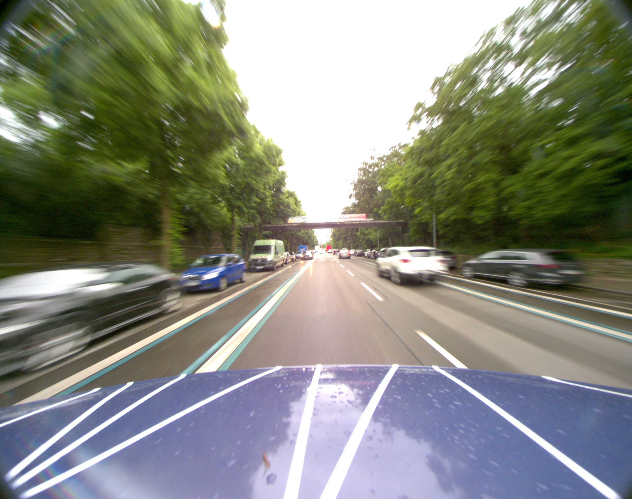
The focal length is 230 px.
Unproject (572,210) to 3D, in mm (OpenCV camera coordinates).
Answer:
(12405, -1888, 10767)

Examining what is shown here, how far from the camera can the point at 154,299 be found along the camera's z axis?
5.37 m

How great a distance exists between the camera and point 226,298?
326 inches

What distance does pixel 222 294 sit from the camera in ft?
29.6

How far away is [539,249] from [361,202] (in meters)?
27.2

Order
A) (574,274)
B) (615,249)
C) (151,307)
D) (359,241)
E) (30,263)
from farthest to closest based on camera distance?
1. (359,241)
2. (615,249)
3. (30,263)
4. (574,274)
5. (151,307)

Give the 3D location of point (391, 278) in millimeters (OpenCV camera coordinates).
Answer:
(3302, 1244, 9801)

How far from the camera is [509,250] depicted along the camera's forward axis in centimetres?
1583

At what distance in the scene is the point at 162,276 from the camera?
6.07 metres

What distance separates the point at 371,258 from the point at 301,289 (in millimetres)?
27682

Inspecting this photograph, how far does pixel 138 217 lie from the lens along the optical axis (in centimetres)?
1873

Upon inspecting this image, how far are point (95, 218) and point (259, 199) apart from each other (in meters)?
10.4

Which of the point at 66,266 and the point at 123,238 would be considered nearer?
the point at 66,266

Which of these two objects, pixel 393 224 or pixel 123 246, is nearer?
pixel 123 246

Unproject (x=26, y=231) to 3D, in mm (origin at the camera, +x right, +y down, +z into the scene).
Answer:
(-14172, -860, 11316)

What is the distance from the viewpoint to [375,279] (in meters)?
12.6

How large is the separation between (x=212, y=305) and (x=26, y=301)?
411cm

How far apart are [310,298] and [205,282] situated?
4.01m

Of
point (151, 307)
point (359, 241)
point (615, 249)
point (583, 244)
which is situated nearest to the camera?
point (151, 307)

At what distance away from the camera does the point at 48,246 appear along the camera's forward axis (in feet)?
35.1

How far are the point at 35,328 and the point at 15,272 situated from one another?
34.8ft

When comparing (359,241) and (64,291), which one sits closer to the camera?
(64,291)

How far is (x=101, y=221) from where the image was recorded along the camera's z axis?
13.3 metres
